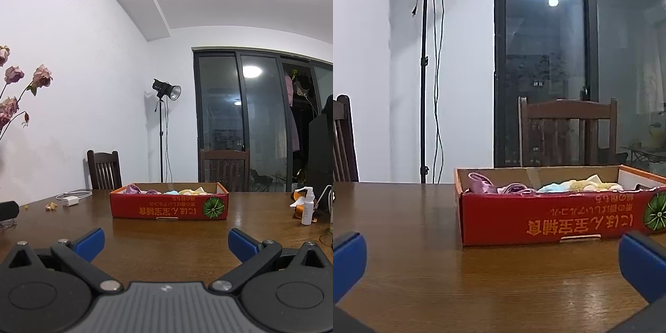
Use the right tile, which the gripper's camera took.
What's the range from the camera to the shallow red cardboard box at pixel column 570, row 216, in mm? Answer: 524 mm
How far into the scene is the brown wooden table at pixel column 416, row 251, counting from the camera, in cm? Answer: 49.3 cm
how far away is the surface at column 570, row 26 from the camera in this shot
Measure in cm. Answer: 231.0 cm
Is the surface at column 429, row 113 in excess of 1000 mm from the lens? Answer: yes
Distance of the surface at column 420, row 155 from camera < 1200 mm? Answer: no
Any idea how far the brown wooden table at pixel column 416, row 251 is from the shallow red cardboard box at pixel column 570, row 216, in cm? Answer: 20.7 cm
